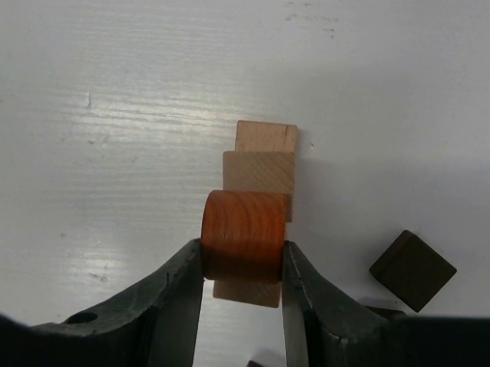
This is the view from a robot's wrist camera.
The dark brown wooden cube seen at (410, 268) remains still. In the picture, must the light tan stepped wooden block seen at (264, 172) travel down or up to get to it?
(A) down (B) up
(A) down
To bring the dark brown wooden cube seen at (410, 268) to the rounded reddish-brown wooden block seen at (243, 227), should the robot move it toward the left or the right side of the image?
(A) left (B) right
(A) left
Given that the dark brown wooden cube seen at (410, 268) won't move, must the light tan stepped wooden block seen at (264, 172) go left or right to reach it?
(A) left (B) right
(B) right
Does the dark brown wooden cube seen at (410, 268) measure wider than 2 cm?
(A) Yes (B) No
(A) Yes
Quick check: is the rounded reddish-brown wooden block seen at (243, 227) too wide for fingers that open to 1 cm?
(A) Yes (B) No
(A) Yes
